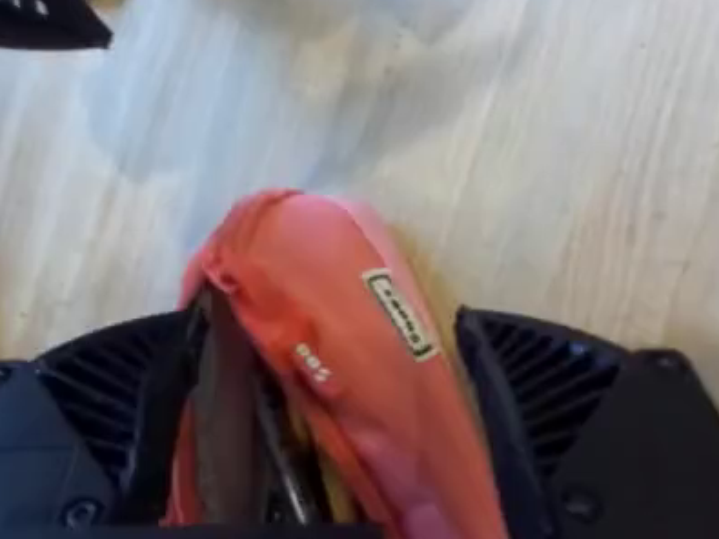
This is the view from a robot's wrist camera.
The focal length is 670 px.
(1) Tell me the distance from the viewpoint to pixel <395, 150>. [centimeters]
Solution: 29.0 centimeters.
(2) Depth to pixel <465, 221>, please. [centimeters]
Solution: 28.2 centimeters.
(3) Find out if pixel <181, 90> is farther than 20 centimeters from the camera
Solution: Yes.
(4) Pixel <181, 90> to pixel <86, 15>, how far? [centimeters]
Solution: 11.6 centimeters.
